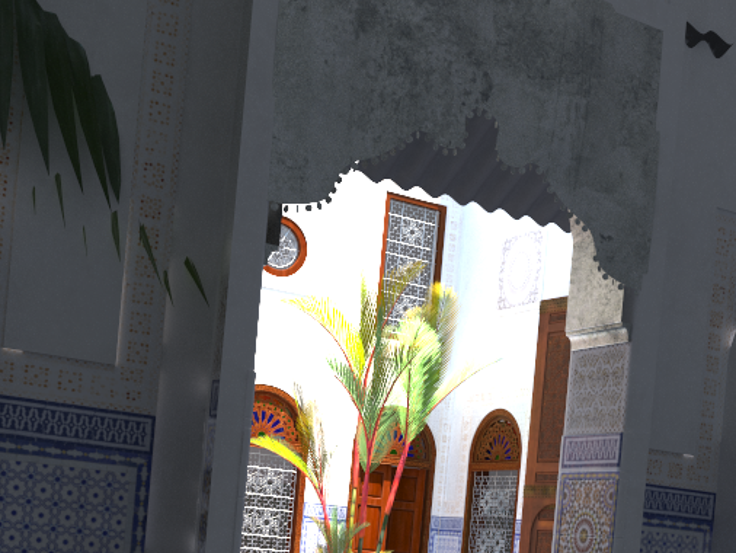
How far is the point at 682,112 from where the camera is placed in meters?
4.04

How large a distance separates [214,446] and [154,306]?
0.45m

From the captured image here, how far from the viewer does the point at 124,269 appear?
317 cm

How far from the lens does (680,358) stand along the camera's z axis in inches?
154

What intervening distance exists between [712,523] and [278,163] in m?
1.83

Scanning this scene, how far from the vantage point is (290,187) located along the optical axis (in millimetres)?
3085

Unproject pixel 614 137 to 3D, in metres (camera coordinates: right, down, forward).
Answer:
(0.66, -0.37, 3.55)

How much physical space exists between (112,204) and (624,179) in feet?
4.42

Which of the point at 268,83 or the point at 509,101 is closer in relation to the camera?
the point at 268,83

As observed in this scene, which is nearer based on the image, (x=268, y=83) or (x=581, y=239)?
(x=268, y=83)

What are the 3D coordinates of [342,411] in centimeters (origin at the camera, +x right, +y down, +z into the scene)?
(-17, 88, 849)

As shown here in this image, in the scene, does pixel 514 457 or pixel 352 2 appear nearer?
pixel 352 2

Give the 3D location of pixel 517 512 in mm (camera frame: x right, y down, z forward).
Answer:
(927, 1457, 7875)

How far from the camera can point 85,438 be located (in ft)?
10.0

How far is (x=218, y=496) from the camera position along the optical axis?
2.89 m

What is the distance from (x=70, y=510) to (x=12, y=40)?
104cm

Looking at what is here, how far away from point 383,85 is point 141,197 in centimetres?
64

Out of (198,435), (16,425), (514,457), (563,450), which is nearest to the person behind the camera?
(16,425)

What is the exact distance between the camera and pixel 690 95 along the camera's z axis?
13.3 ft

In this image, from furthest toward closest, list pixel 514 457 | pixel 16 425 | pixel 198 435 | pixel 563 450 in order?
pixel 514 457, pixel 563 450, pixel 198 435, pixel 16 425

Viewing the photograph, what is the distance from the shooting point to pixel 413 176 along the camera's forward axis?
435cm

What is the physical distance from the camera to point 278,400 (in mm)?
8333

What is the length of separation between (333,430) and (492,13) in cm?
532
